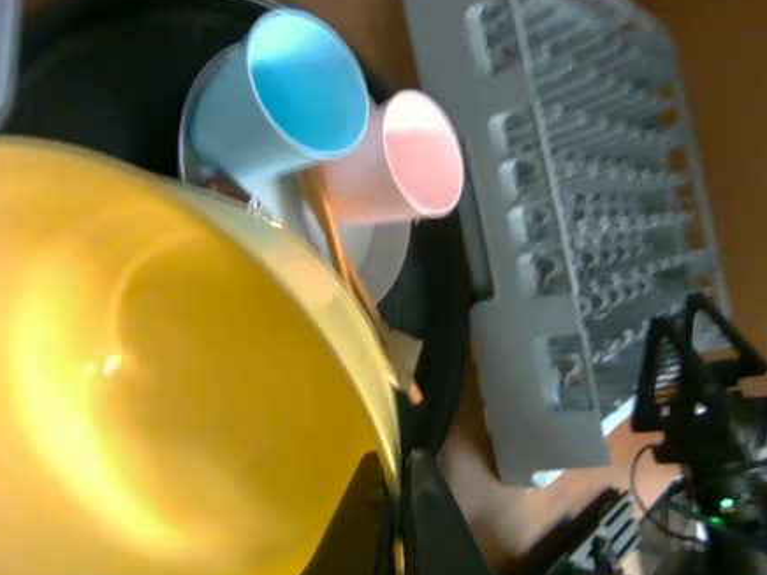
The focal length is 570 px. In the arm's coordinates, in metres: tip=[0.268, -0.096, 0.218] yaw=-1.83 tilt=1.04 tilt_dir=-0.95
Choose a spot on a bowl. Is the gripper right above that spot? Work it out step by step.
Bowl: pixel (71, 366)
Where the gripper would land: (197, 463)
Gap right in the picture ≈ -0.029 m
Gap up in the picture ≈ 0.021 m
Picture right, in the arm's axes = (cos(yaw), sin(yaw)) = (cos(-1.83), sin(-1.83)) = (-0.256, -0.967)
Picture up, in the arm's axes = (-sin(yaw), cos(yaw)) = (0.967, -0.256)
Move = gap right × picture right + gap up × picture up = -0.029 × (-0.256, -0.967) + 0.021 × (0.967, -0.256) = (0.028, 0.023) m
Goal = tip + move = (0.268, -0.096) + (0.028, 0.023) = (0.296, -0.073) m
Distance to move = √(0.028² + 0.023²) = 0.036 m
Lined up (within 0.02 m)? 0.036 ≥ 0.02, so no
